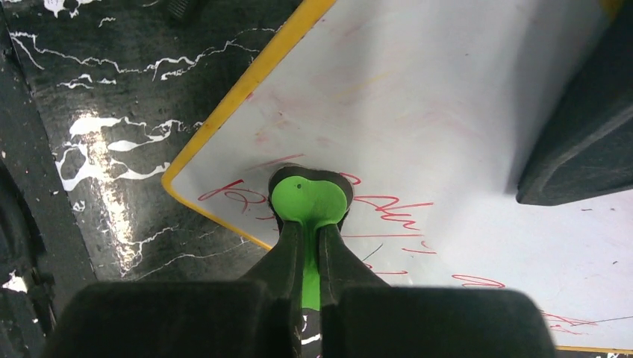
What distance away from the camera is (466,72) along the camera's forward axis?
0.088m

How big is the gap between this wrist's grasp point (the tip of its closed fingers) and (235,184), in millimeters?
35

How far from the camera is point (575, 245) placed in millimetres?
135

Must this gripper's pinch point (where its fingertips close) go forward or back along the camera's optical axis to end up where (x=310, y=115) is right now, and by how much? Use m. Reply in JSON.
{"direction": "back", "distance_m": 0.037}

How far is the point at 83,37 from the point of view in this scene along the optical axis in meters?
0.175

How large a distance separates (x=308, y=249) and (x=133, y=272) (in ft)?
0.492

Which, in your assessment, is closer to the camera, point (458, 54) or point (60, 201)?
point (458, 54)

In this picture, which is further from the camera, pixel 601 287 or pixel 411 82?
pixel 601 287

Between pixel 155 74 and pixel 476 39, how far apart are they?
0.585 feet

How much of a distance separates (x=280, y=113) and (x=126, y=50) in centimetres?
12.9

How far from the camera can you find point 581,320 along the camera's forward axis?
0.191 m

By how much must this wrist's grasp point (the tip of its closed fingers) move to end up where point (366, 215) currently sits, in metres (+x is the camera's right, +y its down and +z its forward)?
(0.031, -0.002, 0.001)

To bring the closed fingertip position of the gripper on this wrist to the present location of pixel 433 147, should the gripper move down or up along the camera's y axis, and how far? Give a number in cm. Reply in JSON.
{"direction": "up", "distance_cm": 3.0}

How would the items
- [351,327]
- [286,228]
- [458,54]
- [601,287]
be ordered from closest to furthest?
[351,327] → [458,54] → [286,228] → [601,287]

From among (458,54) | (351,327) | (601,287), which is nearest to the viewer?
(351,327)

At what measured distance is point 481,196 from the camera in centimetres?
12.5

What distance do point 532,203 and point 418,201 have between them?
4.1 centimetres

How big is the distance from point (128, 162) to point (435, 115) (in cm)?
17.7

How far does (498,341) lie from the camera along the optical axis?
3.1cm

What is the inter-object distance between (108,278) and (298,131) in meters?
0.166

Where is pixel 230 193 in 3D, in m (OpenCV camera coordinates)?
(-0.043, 0.006, 0.159)

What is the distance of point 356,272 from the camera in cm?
8.4

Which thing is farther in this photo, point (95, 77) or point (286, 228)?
point (95, 77)

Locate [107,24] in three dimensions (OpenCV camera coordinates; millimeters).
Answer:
(-117, -88, 179)

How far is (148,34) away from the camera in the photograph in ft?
0.613

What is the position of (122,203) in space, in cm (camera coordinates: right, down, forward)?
(-11.8, 1.3, 19.6)

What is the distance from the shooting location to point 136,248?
7.97 inches
